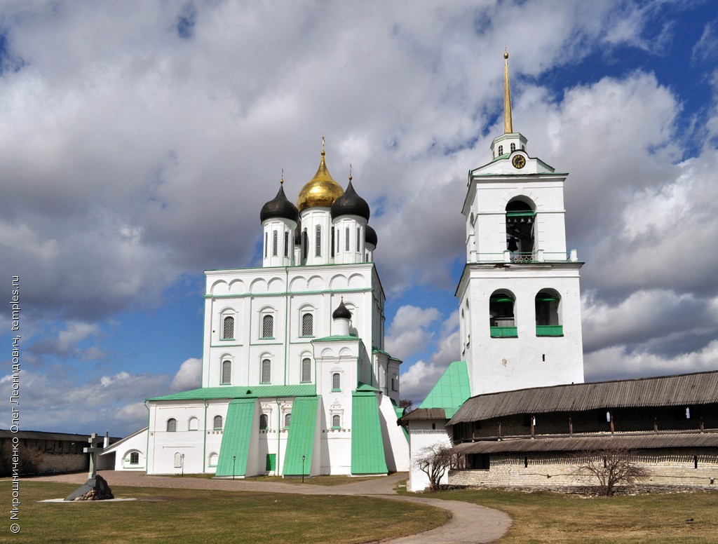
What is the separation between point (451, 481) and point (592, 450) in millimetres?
6463

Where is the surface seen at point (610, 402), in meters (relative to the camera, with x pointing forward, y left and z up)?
(23.14, -8.22, -4.28)

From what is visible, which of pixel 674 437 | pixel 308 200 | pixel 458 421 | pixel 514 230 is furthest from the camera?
pixel 308 200

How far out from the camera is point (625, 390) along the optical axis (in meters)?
23.2

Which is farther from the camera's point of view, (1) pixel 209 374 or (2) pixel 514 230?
(1) pixel 209 374

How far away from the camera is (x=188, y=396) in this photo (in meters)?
46.1

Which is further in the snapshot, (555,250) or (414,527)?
(555,250)

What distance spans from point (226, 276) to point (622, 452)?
3384cm

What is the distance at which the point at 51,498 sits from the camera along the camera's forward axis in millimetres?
24906

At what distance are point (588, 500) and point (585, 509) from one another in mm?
2445

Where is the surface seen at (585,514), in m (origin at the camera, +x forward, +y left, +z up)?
(17.31, -5.55, -5.93)

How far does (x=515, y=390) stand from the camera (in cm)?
2638

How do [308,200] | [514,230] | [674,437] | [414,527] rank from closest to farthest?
1. [414,527]
2. [674,437]
3. [514,230]
4. [308,200]

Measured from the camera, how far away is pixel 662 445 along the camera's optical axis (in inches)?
843

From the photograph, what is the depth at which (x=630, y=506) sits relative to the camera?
59.9ft

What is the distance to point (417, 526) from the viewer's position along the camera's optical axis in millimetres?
16266

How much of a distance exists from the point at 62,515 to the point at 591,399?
1655 cm

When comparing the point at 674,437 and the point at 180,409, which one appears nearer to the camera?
the point at 674,437

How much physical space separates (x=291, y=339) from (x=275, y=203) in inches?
429

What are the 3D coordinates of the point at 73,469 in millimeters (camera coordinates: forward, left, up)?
(54594, 22047, -15230)

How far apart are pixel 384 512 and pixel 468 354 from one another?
1372 cm

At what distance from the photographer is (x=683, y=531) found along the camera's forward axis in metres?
14.0

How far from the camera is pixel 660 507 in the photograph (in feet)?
57.5
